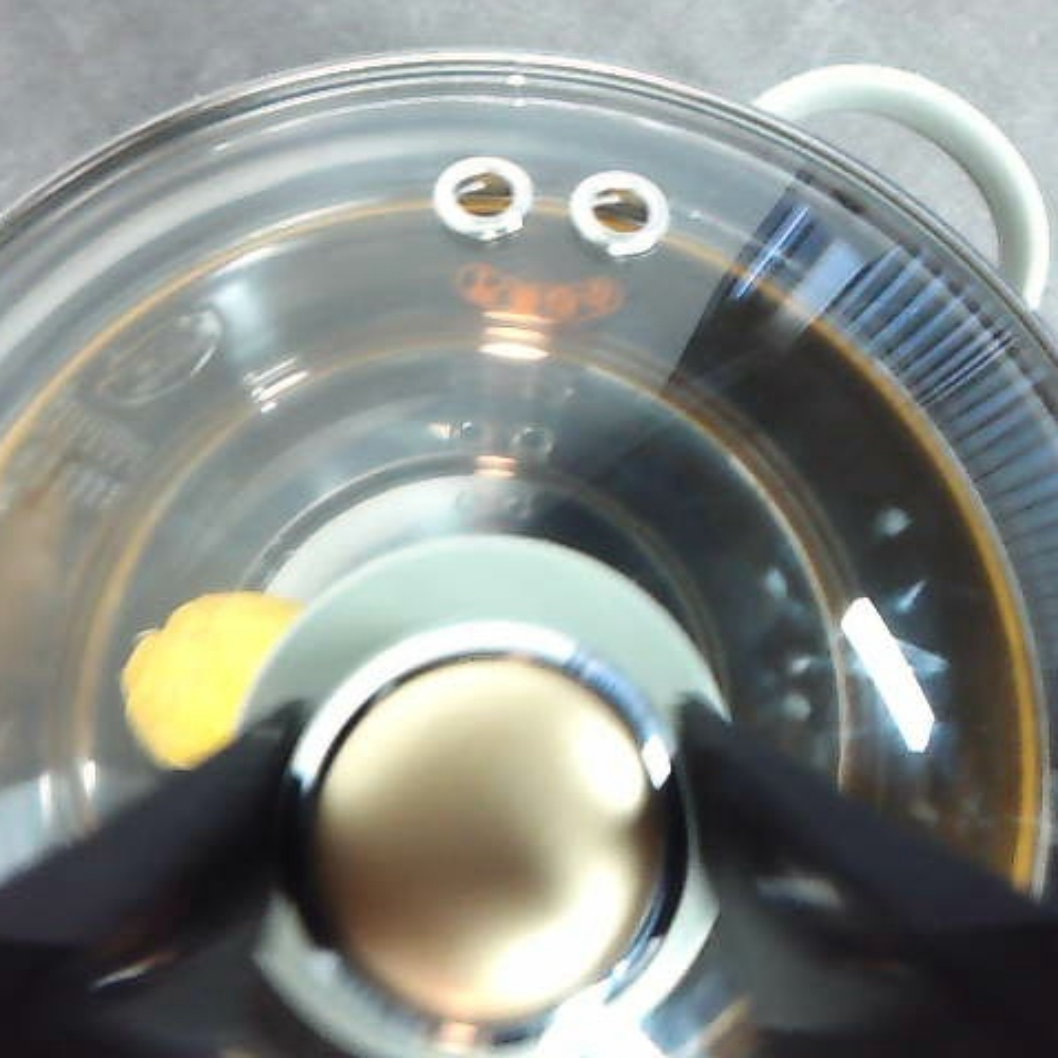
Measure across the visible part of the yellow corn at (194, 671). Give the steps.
Actual size ≈ 3.8 cm
Edges: (150, 753), (238, 591)
Apparent size = √((238 − 150)² + (753 − 591)²) = 184 px
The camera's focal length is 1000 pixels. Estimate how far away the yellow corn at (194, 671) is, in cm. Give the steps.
Distance from the camera = focal length × actual size / apparent size = 1000 × 3.8 / 184 = 20.7 cm
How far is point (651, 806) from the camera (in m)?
0.107
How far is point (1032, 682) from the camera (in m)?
0.179
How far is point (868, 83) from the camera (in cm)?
20.4
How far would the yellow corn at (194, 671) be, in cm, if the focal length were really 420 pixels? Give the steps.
Distance from the camera = focal length × actual size / apparent size = 420 × 3.8 / 184 = 8.7 cm
